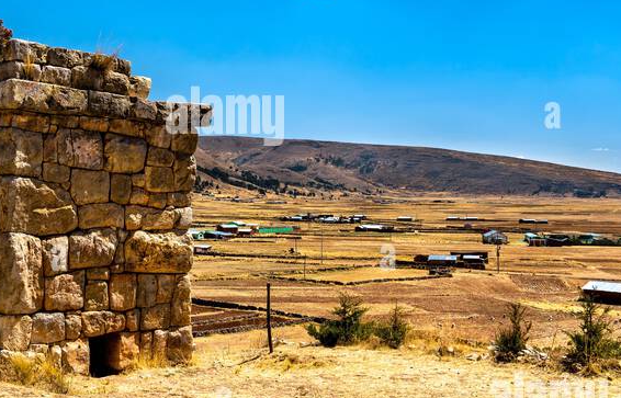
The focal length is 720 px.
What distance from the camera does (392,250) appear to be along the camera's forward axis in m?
60.1

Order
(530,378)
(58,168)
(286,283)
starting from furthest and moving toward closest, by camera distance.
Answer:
(286,283) > (530,378) > (58,168)

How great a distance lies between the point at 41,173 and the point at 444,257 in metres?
49.4

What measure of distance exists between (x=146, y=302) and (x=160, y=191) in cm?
153

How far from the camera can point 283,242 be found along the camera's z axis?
68227 mm

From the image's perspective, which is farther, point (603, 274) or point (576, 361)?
point (603, 274)

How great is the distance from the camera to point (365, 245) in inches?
2794

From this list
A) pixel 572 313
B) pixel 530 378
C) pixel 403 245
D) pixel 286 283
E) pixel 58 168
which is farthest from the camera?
pixel 403 245

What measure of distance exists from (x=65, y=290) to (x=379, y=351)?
582 cm

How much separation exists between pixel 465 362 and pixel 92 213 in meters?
6.25

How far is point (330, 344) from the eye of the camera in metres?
13.4

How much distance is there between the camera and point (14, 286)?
7.97m

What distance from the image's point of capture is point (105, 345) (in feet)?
31.1

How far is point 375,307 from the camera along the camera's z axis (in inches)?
1324

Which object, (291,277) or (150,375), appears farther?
(291,277)

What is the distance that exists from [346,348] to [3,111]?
7.31 m

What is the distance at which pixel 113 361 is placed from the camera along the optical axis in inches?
371

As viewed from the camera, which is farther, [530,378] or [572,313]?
[572,313]

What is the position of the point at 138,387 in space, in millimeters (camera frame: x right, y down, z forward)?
(-2037, 2217, 8389)

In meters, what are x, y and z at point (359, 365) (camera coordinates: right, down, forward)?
(0.67, 2.43, 10.84)

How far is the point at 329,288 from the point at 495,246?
114 ft

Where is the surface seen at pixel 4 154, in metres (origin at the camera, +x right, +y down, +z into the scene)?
(-3.56, -0.52, 8.01)

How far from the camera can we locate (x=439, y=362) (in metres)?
11.5
